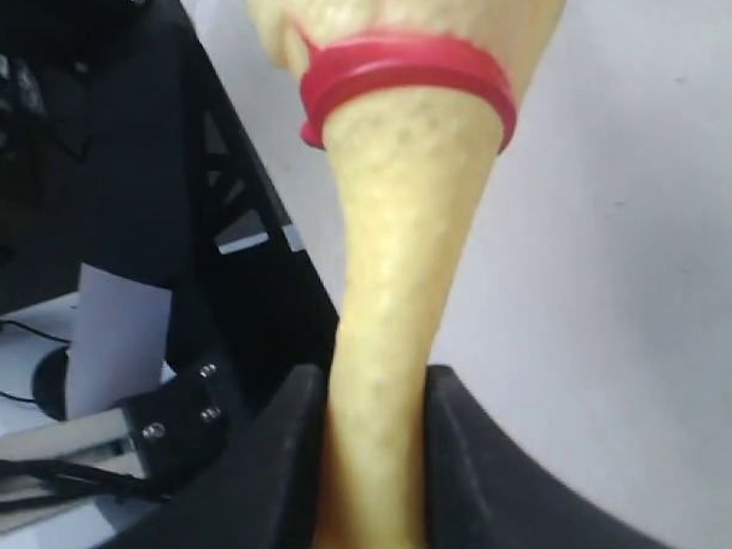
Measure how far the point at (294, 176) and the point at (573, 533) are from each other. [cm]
32.7 cm
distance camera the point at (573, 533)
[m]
0.065 m
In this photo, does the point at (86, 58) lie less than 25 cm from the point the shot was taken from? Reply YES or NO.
NO
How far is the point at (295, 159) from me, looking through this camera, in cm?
37.2 cm
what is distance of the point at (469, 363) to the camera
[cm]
31.9 cm
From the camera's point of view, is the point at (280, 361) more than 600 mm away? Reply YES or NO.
NO
